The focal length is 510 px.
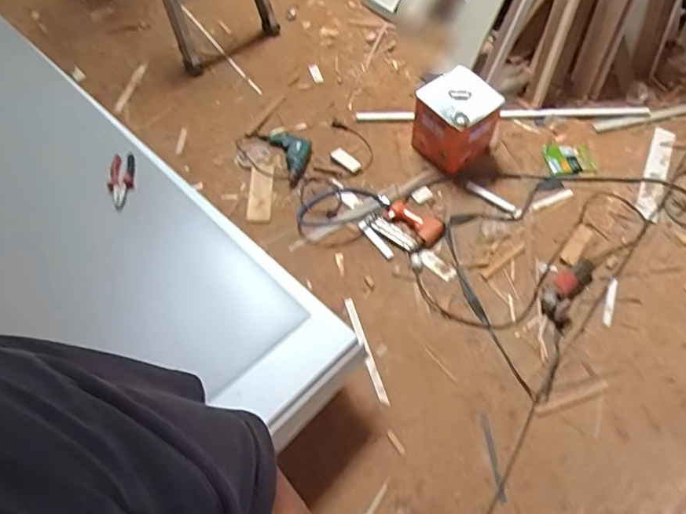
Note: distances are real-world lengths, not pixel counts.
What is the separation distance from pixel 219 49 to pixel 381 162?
107.4cm

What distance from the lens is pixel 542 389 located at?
1418mm

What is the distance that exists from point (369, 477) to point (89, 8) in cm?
242.7

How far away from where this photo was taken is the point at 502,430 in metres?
1.363

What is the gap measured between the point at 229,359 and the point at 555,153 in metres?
1.404

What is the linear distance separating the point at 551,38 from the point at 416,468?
1.719 m

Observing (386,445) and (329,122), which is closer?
(386,445)

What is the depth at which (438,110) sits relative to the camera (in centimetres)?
177.1

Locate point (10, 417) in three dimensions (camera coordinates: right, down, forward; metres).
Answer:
(-0.133, 0.064, 0.216)

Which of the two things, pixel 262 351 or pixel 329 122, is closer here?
pixel 262 351

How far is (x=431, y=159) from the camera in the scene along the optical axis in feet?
6.054

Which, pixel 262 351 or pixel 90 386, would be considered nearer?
pixel 90 386

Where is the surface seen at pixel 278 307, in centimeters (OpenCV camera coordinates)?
(-16.6, 13.1, 133.8)

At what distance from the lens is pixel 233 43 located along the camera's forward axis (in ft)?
7.663

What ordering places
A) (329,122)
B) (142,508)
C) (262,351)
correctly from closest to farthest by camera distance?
1. (142,508)
2. (262,351)
3. (329,122)

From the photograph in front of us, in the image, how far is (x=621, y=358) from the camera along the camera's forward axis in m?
1.464

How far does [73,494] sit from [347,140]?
1.804m

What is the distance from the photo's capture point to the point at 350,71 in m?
2.204

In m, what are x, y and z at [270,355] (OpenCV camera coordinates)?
(-0.168, 0.230, 1.209)

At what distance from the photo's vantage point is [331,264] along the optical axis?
5.500 ft

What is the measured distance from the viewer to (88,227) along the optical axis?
1.468 metres

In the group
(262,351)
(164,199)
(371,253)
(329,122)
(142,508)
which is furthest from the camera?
(329,122)

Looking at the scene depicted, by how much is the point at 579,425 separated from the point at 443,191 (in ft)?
2.938
